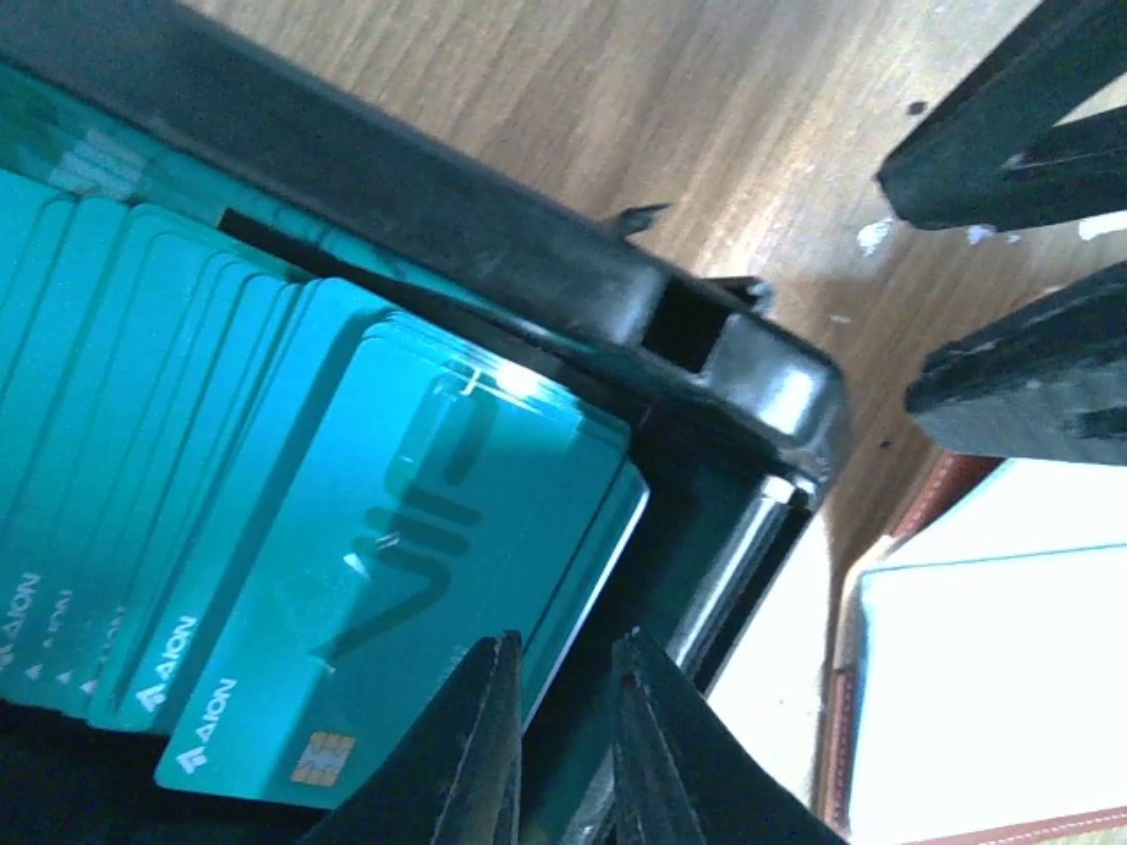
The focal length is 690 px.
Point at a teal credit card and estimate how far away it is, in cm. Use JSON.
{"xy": [441, 511], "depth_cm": 12.0}
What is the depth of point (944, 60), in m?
0.143
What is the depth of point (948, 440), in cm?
8.4
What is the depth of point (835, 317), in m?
0.149
